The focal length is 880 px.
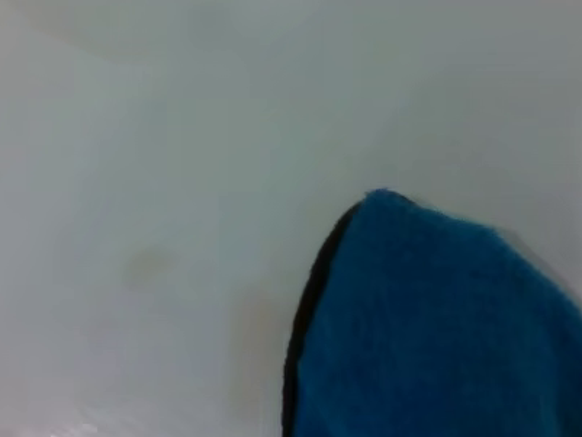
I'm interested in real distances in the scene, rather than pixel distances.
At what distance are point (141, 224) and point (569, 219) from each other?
0.359 feet

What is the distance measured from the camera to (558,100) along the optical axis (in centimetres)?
22.6

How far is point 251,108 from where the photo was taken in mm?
225

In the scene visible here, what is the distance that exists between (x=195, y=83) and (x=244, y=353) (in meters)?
0.071

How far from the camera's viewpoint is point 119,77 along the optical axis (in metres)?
0.225

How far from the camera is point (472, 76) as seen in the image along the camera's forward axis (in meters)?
0.226

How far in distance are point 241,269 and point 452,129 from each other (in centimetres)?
6.5

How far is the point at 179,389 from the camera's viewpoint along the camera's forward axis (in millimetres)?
227

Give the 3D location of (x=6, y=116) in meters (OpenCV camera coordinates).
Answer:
(-0.073, -0.026, 0.224)

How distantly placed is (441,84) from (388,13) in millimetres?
23

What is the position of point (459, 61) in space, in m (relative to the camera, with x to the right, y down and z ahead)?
(0.043, -0.040, 0.226)

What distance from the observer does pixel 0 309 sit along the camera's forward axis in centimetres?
22.5

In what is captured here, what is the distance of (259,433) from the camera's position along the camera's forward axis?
22.7 cm

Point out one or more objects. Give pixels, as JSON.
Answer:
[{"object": "brown water stains", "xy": [257, 331]}]

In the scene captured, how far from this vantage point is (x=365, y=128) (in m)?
0.226
